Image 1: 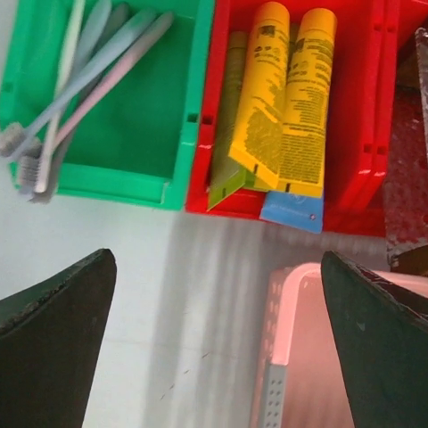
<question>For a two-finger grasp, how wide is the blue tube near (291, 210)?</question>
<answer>Approximately 2.2 centimeters.</answer>
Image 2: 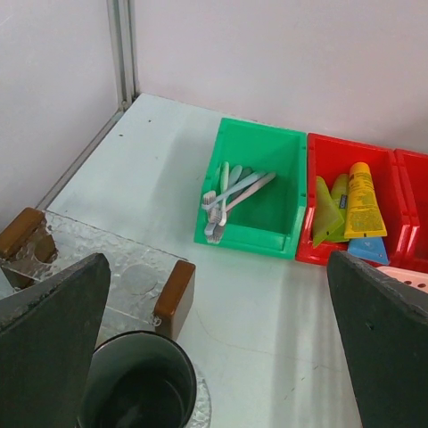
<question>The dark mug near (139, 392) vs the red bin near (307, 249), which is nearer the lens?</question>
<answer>That would be the dark mug.</answer>
